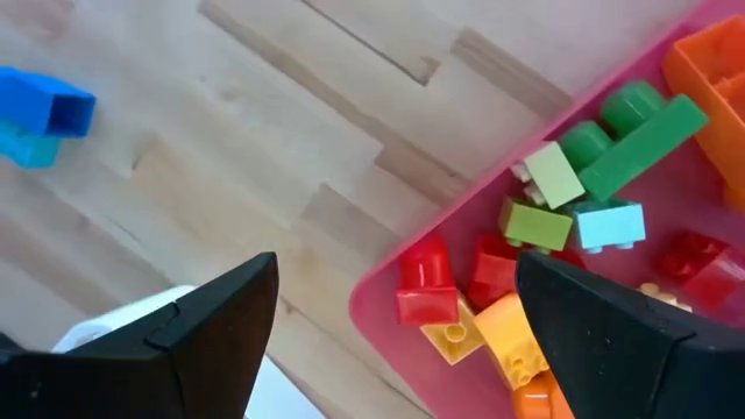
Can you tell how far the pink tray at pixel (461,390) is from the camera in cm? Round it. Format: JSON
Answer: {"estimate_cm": 26}
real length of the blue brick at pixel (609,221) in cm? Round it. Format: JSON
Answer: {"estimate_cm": 3}
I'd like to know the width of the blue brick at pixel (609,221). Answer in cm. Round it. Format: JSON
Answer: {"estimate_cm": 2}
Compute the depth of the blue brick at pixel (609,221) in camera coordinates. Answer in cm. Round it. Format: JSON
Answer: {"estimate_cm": 20}
